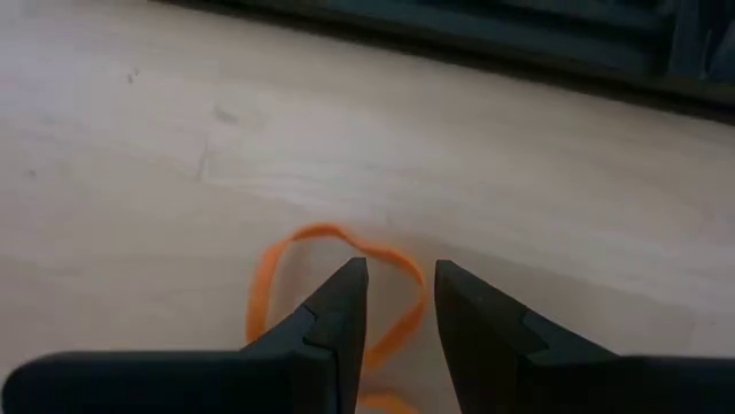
Q: Say the depth of the spot at pixel (356, 138). Report lengths in inches. Use a full sentence.
A: From the viewpoint of this photo, the spot at pixel (356, 138) is 5.2 inches away.
Q: Need depth of the spot at pixel (169, 338) from the camera. Report lengths in inches. Use a full sentence.
A: The estimated depth of the spot at pixel (169, 338) from the camera is 5.3 inches.
Q: What's the camera depth reading for the spot at pixel (386, 77) (inches)? Use a full sentence.
A: The camera sees the spot at pixel (386, 77) at a depth of 5.3 inches.
Q: From the camera, how far is the spot at pixel (231, 48) (inches)? Use a full sentence.
A: The z-distance from the camera to the spot at pixel (231, 48) is 5.5 inches.
Q: How much distance separates the camera from the spot at pixel (177, 64) (inches)? Use a full sentence.
A: The spot at pixel (177, 64) appears at a camera distance of 5.6 inches.
Q: What's the camera depth reading for the spot at pixel (515, 45) (inches)? Use a full sentence.
A: As far as I can tell, the spot at pixel (515, 45) is 4.9 inches from the camera.
Q: What depth does the camera see the spot at pixel (356, 317) at (inches)? Use a full sentence.
A: The estimated depth of the spot at pixel (356, 317) from the camera is 3.0 inches.
